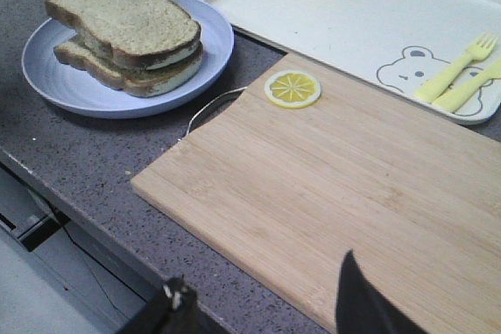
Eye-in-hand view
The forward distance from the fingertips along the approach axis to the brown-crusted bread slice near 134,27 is 14.6 in.
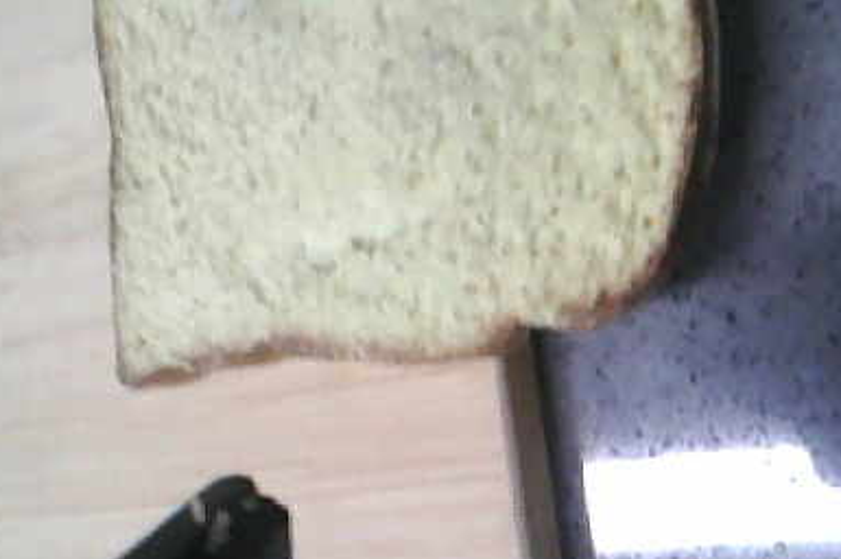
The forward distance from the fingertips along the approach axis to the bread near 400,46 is 4.8 in.
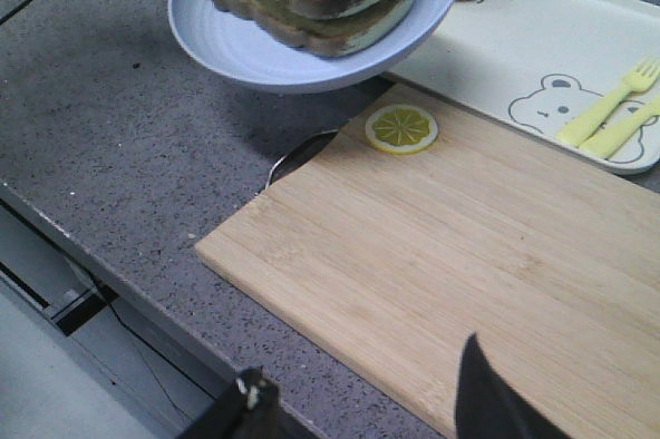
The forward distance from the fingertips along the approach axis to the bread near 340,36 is 13.4 in.
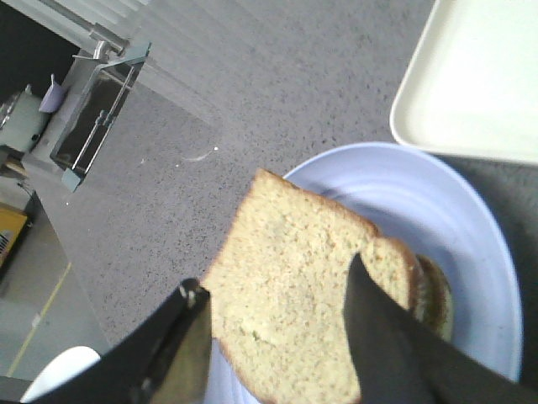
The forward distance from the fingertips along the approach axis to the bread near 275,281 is 4.1 in.
